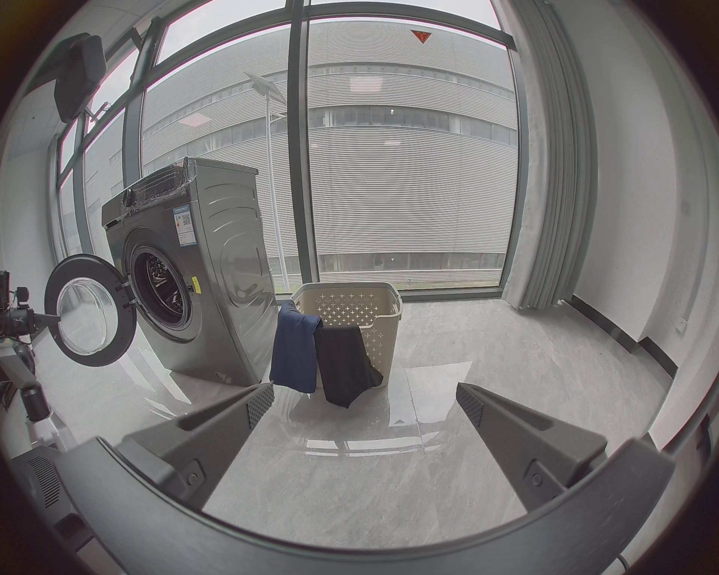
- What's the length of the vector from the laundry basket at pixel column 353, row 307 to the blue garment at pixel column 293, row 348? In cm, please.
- Straight line: 32.7 centimeters.
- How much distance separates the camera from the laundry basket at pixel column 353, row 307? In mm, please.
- 811 millimeters or so.
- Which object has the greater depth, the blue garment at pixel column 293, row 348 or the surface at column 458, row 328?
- The surface at column 458, row 328 is farther.
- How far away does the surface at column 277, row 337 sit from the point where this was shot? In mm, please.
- About 564 millimeters.
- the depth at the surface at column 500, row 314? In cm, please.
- Roughly 111.6 centimeters.
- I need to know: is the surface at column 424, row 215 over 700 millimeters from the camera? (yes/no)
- Yes
